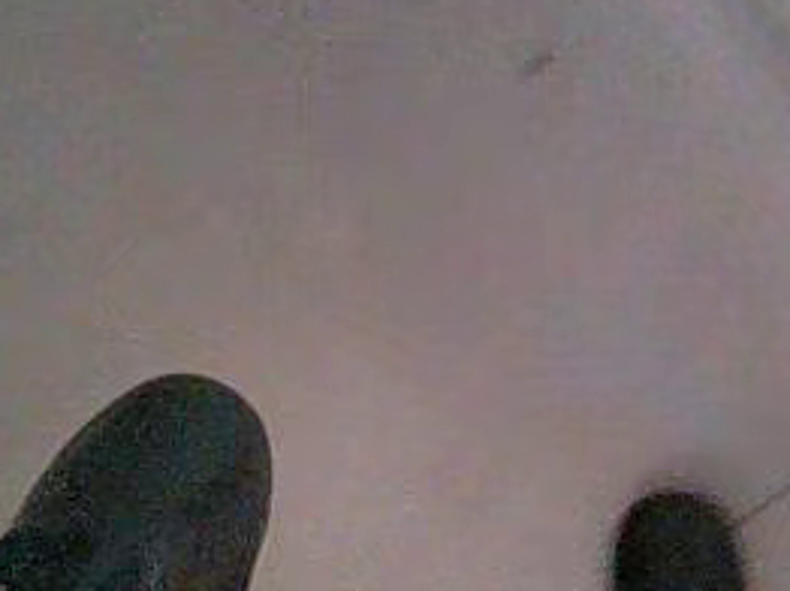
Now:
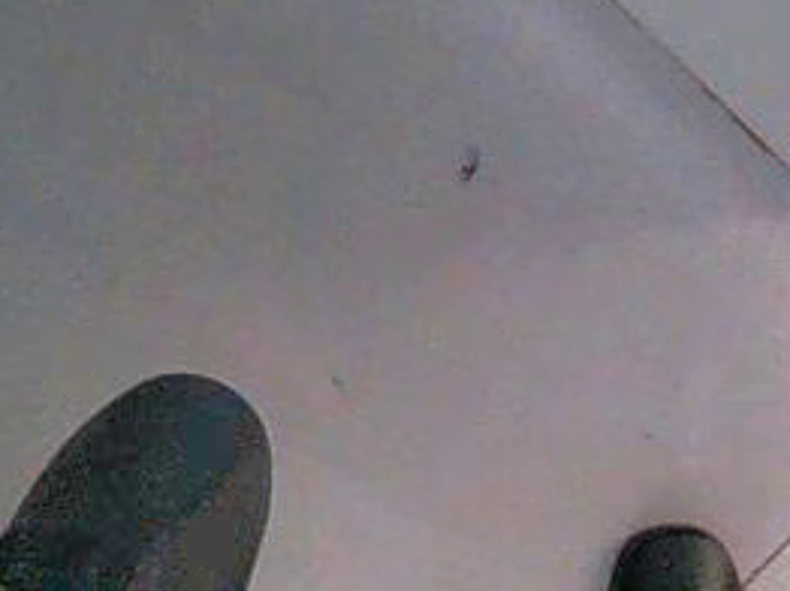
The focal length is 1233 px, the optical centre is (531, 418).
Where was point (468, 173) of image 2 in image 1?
[529, 75]
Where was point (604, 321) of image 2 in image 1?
[643, 242]
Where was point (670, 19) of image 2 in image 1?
out of view
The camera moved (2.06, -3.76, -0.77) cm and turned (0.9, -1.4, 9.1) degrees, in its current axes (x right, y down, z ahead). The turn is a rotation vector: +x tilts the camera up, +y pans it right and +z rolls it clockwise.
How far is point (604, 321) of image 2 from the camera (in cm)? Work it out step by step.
Same point in image 1: (643, 242)
Lens distortion: small
Corrected for the turn = (643, 242) rotated by (-0.9, 1.4, -9.1) degrees = (645, 243)
Shift in y = 243 - 321 = -78 px
Pixels from centre = 243 - 418 = -175 px
Depth = (focal length · move down - pixels from centre · move ahead) / shift = (1233 · (-3.76) - (-175) · (-0.77)) / (-78) = (-4636.08 - 134.75) / (-78) = -4770.83 / (-78) = 61.2 cm
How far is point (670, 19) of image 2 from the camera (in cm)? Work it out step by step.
Same point in image 1: out of view, so can't triangulate
Depth ≈ 56.3 cm
